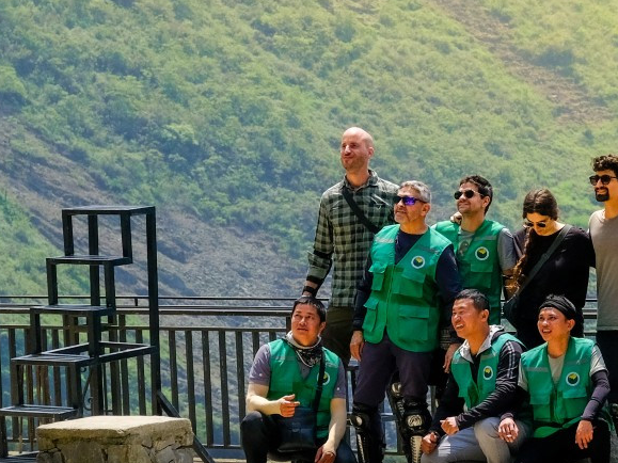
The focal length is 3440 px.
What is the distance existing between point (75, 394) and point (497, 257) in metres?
2.28

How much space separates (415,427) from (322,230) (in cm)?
155

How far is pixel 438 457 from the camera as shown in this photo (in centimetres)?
1600

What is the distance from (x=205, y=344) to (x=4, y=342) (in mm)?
53678

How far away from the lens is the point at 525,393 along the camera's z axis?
15.6m

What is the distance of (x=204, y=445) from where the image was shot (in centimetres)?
1988

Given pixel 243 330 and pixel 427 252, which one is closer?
pixel 427 252

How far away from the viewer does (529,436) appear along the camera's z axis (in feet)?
51.3

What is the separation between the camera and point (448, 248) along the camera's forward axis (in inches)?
642

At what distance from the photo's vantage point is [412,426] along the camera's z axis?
53.3 ft

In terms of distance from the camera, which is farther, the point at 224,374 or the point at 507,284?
the point at 224,374

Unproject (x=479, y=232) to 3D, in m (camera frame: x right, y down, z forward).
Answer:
(0.82, 0.00, 16.50)

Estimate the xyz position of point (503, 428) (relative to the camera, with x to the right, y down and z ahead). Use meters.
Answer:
(0.86, 0.88, 15.33)

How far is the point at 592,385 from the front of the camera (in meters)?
15.4

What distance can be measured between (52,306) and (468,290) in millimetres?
2085

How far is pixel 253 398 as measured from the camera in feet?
53.9

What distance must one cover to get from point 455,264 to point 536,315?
593mm

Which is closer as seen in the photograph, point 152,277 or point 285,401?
point 285,401

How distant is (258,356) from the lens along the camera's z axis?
54.7ft

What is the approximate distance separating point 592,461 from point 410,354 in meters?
1.24

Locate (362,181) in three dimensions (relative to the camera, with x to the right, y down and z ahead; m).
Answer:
(0.27, -0.25, 17.18)
